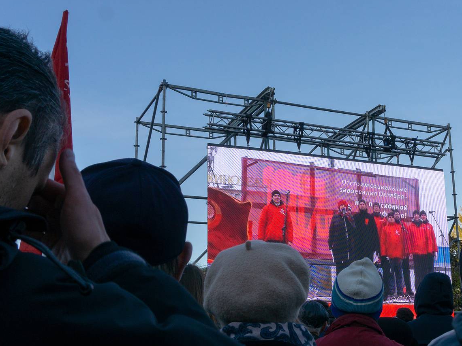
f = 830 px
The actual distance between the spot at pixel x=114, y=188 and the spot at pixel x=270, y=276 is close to 0.55 meters.
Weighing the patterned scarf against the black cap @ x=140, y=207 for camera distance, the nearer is the black cap.
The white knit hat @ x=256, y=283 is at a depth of 2.10 meters.
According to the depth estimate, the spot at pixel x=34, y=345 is 1.29 meters from the camera.
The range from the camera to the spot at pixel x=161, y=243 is 1.69 meters.
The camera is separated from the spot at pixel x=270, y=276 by 2.11 meters.
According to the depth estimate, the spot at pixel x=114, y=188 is 1.70 meters from the camera.
